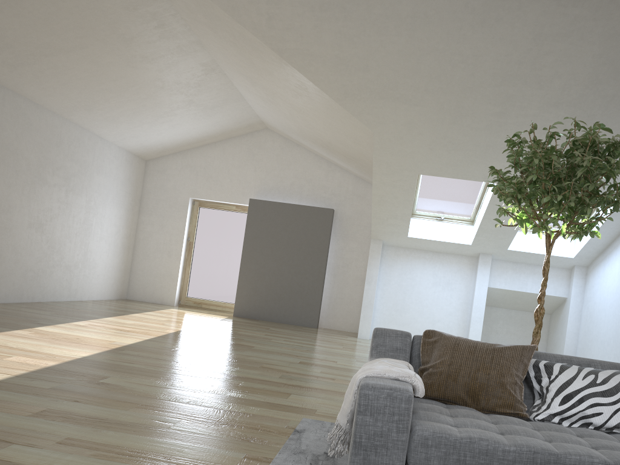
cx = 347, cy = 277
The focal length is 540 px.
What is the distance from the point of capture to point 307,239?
10011 mm

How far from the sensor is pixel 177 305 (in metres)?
10.7

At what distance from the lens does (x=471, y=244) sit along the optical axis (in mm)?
8837

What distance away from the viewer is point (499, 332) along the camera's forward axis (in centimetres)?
997

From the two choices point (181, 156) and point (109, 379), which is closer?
point (109, 379)

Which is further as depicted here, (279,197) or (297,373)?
(279,197)

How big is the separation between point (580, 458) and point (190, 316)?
777 centimetres

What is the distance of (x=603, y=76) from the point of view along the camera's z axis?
5.21m

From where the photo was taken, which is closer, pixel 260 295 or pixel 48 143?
pixel 48 143

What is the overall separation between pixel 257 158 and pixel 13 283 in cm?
481

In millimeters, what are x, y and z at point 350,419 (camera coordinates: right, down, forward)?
(12, 567, 2133)

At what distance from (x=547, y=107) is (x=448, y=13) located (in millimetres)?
1608

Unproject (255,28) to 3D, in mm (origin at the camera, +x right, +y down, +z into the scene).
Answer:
(-911, -2476, 5359)

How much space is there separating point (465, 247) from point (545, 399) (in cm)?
671

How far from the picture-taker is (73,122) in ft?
27.0

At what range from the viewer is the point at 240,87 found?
322 inches

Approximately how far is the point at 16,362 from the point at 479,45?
478 cm

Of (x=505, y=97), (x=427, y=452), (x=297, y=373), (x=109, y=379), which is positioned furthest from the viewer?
(x=505, y=97)

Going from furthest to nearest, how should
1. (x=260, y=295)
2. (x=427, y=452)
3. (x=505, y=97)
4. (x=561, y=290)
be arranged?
(x=260, y=295) → (x=561, y=290) → (x=505, y=97) → (x=427, y=452)

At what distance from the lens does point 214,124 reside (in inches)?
379

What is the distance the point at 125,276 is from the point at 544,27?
8.58 m

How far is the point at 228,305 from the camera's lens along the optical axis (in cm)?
1063

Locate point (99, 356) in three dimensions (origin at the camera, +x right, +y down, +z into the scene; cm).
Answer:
(-208, 67, 452)
